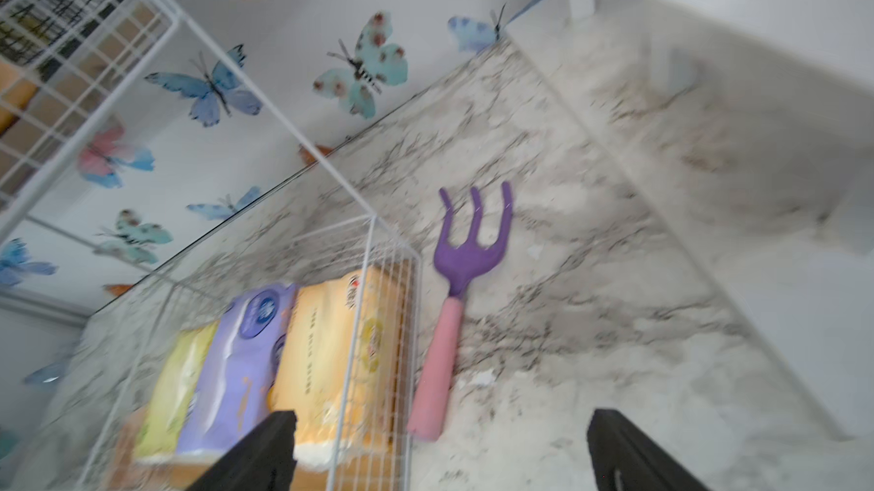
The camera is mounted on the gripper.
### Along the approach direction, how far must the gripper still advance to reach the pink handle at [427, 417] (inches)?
3.8 inches

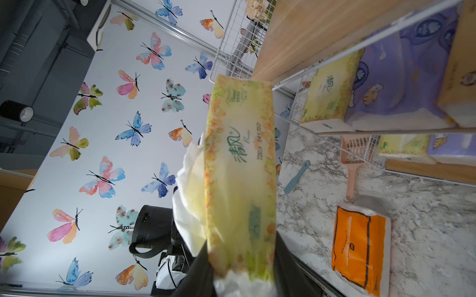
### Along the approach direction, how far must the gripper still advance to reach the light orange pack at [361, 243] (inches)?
7.0 inches

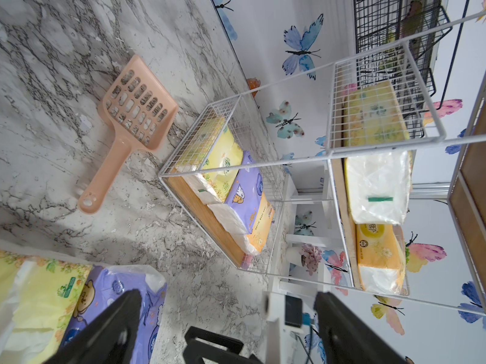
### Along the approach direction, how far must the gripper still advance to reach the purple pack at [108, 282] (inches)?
3.2 inches

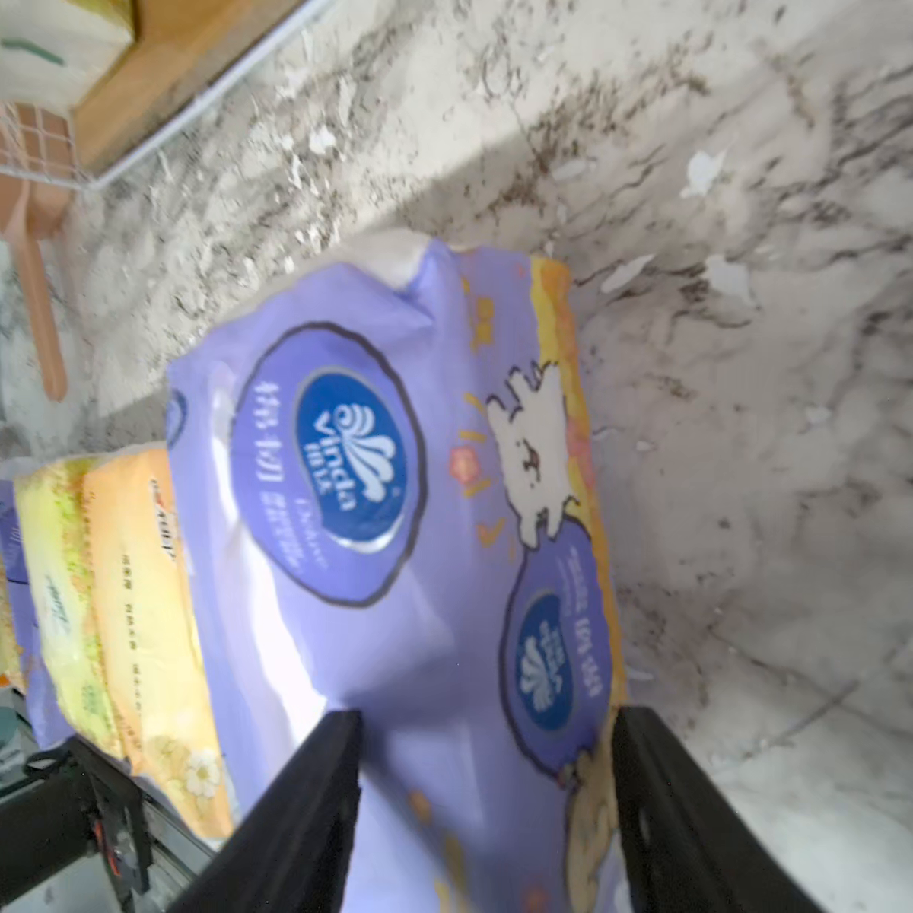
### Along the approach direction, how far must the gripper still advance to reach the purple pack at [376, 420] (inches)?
0.4 inches

